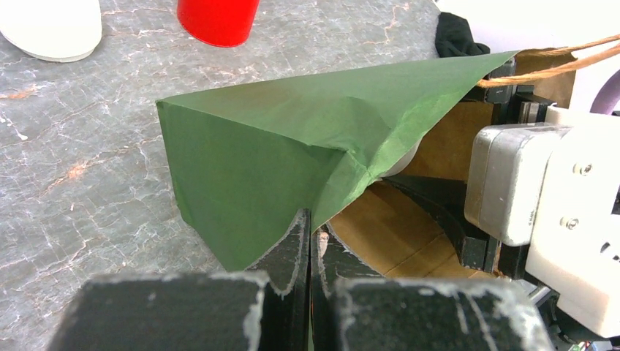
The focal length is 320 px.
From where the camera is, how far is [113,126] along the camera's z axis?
1.121 feet

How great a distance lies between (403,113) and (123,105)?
0.35m

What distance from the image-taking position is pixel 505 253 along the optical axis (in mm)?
125

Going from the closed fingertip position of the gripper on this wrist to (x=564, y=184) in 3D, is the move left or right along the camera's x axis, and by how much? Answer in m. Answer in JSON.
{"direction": "right", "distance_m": 0.086}

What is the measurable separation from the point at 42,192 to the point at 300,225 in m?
0.30

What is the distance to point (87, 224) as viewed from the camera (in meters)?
0.29

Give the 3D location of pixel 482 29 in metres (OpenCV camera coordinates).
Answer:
(0.426, -0.375, 0.799)

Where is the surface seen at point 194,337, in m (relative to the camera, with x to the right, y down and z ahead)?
(-0.011, 0.015, 0.030)

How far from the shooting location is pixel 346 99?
0.15 metres

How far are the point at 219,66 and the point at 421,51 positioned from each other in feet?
1.51

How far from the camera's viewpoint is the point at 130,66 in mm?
381

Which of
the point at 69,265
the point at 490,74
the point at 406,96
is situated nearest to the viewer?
the point at 406,96

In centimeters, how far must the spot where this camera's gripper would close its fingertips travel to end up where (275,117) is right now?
5.6

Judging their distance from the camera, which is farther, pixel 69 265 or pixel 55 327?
pixel 69 265

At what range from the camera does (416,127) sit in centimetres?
12.7

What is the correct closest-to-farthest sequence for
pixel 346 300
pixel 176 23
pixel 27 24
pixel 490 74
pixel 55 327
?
1. pixel 346 300
2. pixel 490 74
3. pixel 55 327
4. pixel 27 24
5. pixel 176 23

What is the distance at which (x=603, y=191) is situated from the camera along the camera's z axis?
0.354 feet

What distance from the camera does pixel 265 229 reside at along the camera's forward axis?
0.611 ft

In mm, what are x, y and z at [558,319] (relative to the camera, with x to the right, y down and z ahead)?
(367, 216, 472)

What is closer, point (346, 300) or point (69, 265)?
point (346, 300)

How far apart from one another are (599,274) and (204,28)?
470 mm

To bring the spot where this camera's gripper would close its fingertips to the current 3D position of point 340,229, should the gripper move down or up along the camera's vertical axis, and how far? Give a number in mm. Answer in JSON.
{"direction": "down", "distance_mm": 27}

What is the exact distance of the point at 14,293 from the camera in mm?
252

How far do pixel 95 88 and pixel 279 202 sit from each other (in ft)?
1.03

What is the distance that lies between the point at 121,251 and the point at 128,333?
0.32 metres

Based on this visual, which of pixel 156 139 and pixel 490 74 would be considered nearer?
pixel 490 74

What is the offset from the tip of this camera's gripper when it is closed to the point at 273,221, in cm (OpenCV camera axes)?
(-2.1, 0.6, 2.6)
